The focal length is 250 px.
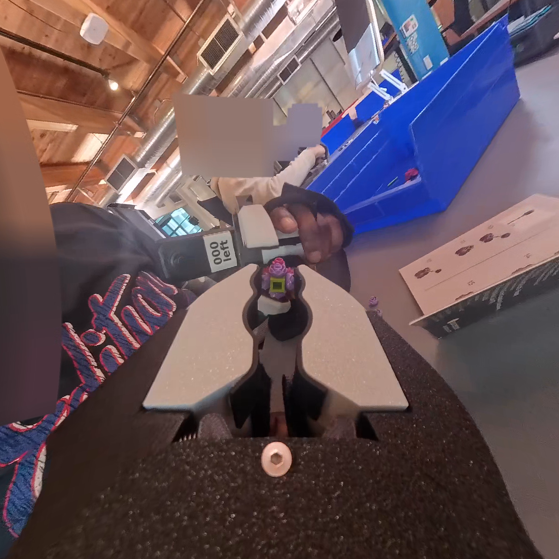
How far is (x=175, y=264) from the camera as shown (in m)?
0.248

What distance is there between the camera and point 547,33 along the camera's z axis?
1.380ft

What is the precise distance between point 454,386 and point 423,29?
86.8cm

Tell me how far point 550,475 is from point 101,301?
0.352 m

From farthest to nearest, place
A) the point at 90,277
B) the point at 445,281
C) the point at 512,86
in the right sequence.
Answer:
the point at 512,86 > the point at 90,277 > the point at 445,281

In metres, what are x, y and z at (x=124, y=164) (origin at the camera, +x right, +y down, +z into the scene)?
(-2.724, -2.010, 4.507)

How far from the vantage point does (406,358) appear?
76 millimetres

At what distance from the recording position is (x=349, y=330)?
0.283 feet

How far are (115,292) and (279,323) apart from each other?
7.73 inches

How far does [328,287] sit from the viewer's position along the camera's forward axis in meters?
0.108

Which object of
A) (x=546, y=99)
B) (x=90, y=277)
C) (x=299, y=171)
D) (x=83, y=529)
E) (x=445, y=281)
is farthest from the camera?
(x=299, y=171)

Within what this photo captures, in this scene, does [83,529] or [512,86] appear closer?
[83,529]

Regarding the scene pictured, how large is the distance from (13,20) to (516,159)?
4101 mm

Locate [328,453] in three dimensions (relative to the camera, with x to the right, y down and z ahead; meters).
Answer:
(0.010, 0.035, 0.050)

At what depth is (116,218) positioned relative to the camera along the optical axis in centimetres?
38.7

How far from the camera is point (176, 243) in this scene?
0.246m

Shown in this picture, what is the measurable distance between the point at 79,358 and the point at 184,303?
0.131m

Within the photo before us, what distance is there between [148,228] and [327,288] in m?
1.001

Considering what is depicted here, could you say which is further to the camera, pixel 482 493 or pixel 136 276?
pixel 136 276

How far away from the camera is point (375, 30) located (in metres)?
0.938

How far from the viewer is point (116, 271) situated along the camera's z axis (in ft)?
1.015

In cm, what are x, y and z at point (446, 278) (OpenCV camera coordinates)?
(13.7, -0.1, 20.8)

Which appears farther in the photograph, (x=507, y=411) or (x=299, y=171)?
(x=299, y=171)
